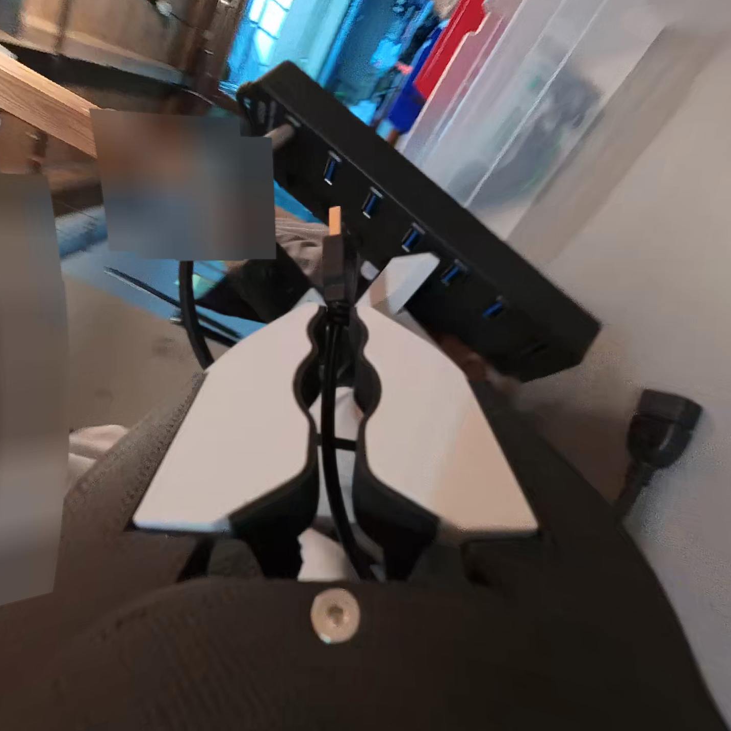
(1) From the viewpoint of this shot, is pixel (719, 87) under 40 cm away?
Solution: Yes.
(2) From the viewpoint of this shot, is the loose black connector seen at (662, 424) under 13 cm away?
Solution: No.
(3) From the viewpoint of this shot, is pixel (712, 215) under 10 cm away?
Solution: No.
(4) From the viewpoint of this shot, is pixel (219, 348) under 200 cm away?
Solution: Yes.
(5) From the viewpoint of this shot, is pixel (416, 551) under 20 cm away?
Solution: Yes.
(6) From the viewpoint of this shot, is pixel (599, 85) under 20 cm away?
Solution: No.
